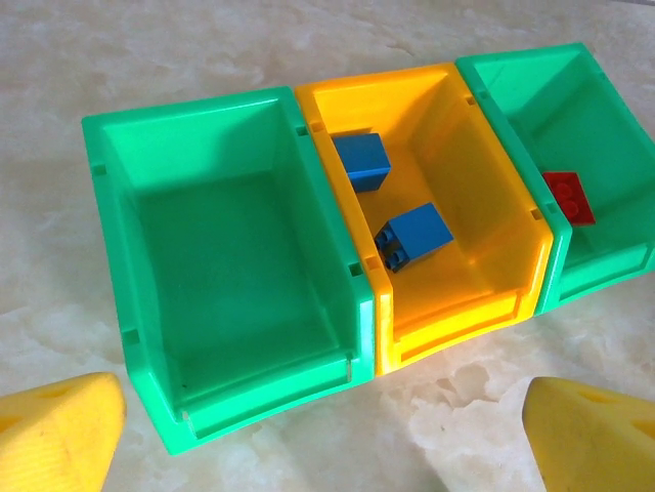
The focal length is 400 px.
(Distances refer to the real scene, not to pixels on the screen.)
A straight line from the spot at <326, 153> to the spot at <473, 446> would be 8 inches long.
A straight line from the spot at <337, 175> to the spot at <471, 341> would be 6 inches long.
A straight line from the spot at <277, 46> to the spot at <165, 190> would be 7 inches long.
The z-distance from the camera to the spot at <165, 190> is 11 inches.
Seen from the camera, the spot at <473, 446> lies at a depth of 10 inches.
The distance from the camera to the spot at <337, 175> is 9 inches.
